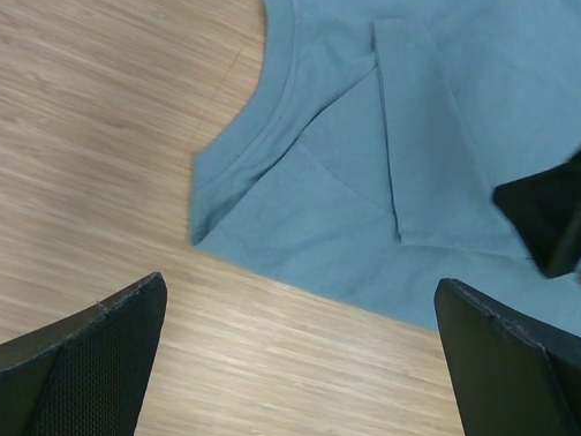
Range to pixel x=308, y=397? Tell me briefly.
36.5 centimetres or so.

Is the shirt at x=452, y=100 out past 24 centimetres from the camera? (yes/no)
Yes.

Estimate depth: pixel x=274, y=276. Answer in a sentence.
I'd estimate 35.5 centimetres.

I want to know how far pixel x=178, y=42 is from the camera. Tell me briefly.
Estimated at 35.2 centimetres.

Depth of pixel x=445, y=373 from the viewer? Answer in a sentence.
The camera is 38.9 centimetres from pixel x=445, y=373.

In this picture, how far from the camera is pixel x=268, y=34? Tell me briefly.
Looks like 36.4 centimetres.

